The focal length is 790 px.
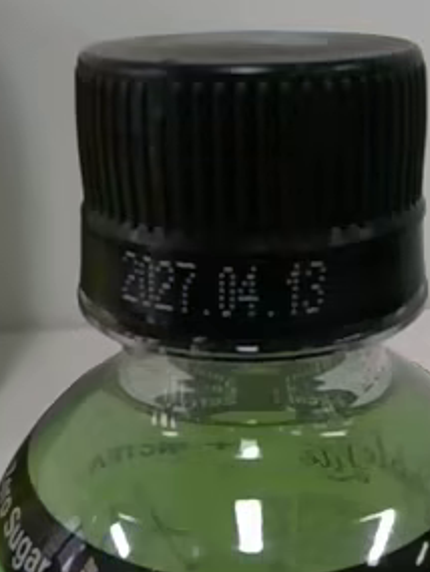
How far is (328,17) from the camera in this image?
44.7 cm

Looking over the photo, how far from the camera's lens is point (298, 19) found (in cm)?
44.8

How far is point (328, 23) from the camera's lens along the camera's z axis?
448 mm

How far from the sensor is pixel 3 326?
518mm

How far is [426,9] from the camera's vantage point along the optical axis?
0.445 m

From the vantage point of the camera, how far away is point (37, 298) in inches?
20.11

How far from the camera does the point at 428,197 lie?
48.7 centimetres

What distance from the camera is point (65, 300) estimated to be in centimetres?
51.2

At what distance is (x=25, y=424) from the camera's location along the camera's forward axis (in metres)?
0.409
